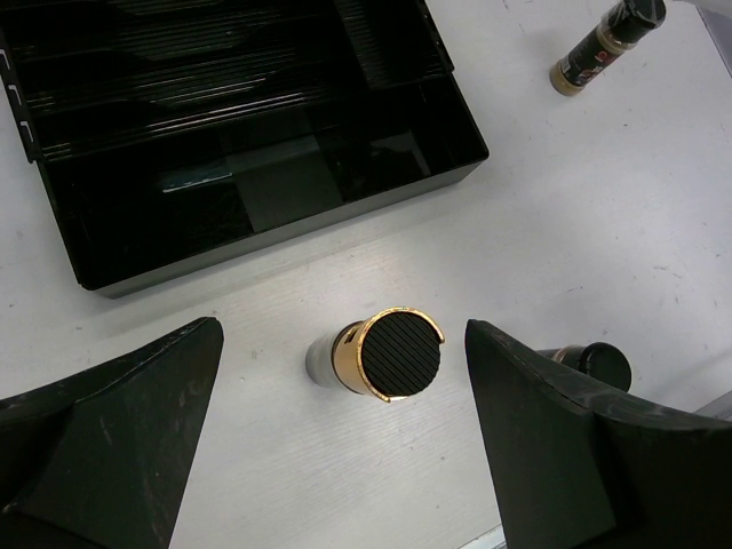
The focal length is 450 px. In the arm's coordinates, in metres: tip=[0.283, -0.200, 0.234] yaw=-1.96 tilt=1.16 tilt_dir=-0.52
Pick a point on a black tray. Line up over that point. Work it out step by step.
Black tray: pixel (275, 246)
Spot straight below the gripper: (277, 367)
Error right in the image ≈ -0.006 m
Error up in the image ≈ 0.097 m
Image right, in the arm's axes = (cos(yaw), sin(yaw)) = (cos(-1.96), sin(-1.96)) = (-0.379, -0.925)
Image up, in the arm's axes = (-sin(yaw), cos(yaw)) = (0.925, -0.379)
Move = error right * image right + error up * image up = -0.006 * (-0.379, -0.925) + 0.097 * (0.925, -0.379) = (0.092, -0.031) m
Target = tip + move = (0.283, -0.200) + (0.092, -0.031) = (0.375, -0.231) m
Distance to move = sqrt(0.092^2 + (-0.031)^2) = 0.097 m
Lined up to begin with (within 0.02 m)? 0.097 >= 0.02, so no
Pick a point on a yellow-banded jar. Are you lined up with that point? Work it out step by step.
Yellow-banded jar: pixel (383, 355)
Spot straight below the gripper: (277, 367)
Error right in the image ≈ 0.030 m
Error up in the image ≈ -0.004 m
Image right, in the arm's axes = (cos(yaw), sin(yaw)) = (cos(-1.96), sin(-1.96)) = (-0.379, -0.925)
Image up, in the arm's axes = (-sin(yaw), cos(yaw)) = (0.925, -0.379)
Move = error right * image right + error up * image up = 0.030 * (-0.379, -0.925) + (-0.004) * (0.925, -0.379) = (-0.015, -0.026) m
Target = tip + move = (0.283, -0.200) + (-0.015, -0.026) = (0.268, -0.226) m
Distance to move = sqrt((-0.015)^2 + (-0.026)^2) = 0.030 m
Lined up (within 0.02 m)? 0.030 >= 0.02, so no
